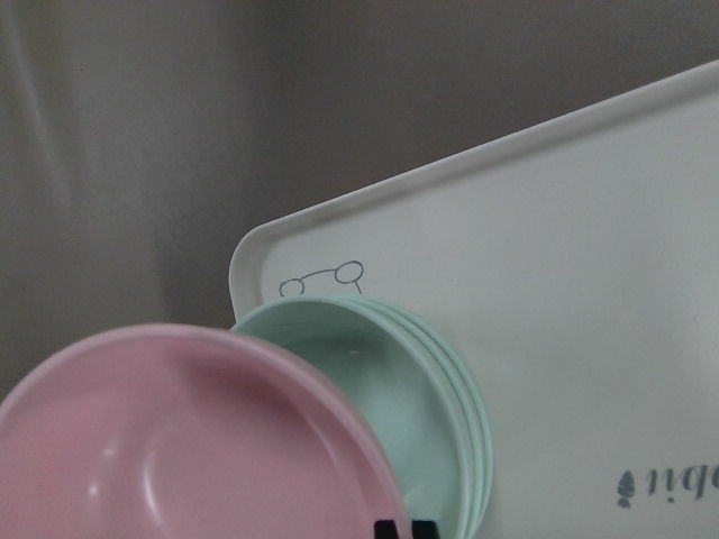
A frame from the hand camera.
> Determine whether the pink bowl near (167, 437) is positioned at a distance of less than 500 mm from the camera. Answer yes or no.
yes
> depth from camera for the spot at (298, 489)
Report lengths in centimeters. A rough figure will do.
19 cm
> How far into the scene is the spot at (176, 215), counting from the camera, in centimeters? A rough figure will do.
37 cm
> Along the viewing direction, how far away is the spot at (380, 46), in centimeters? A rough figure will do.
30 cm
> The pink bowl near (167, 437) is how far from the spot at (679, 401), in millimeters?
217 mm
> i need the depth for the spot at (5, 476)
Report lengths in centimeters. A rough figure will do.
18 cm
